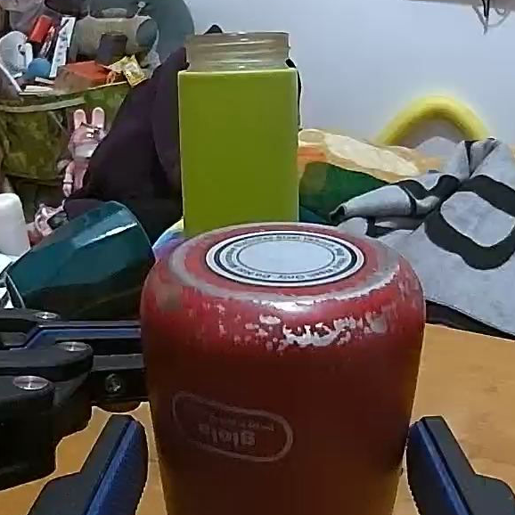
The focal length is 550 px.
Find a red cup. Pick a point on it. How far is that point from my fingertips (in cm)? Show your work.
Where the fingertips would meet: at (274, 445), depth ≈ 12.9 cm
Red cup: at (281, 334), depth ≈ 9.0 cm
Forward = object depth − fingertip depth = 9.0 − 12.9 = -3.9 cm
Right of the fingertips ≈ 0.1 cm
Down from the fingertips ≈ -3.0 cm
Distance = √(forward² + right² + down²) = √((-3.9)² + 0.1² + (-3.0)²) = 4.9 cm
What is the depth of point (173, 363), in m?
0.098
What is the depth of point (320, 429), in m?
0.096
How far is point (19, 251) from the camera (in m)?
1.023
